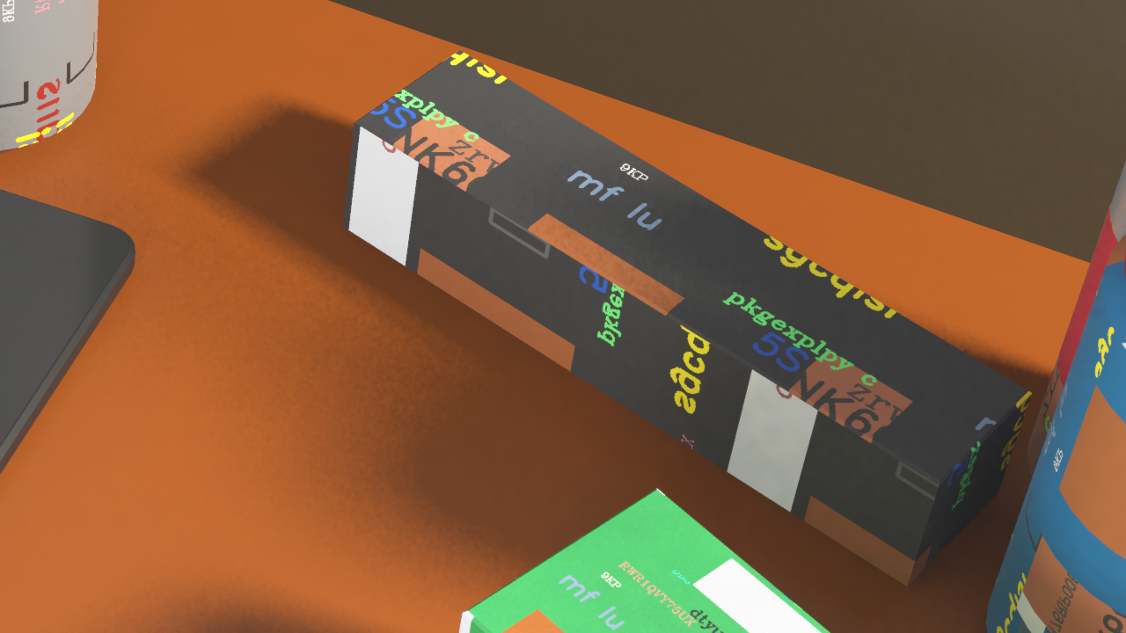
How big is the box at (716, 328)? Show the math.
Physical size ≈ 20.2 cm
Endpoints: (372, 110), (989, 502)
Size in the image = √((989 − 372)² + (502 − 110)²) = 731 px
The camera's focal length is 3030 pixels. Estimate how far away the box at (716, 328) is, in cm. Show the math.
Distance from the camera = focal length × physical size ÷ size in the image = 3030 × 20.2 ÷ 731 = 83.7 cm
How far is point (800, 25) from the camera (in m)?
1.051
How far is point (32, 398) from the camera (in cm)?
79.5
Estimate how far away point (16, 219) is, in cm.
84.4
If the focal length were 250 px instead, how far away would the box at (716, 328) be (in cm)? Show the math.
Distance from the camera = focal length × physical size ÷ size in the image = 250 × 20.2 ÷ 731 = 6.9 cm
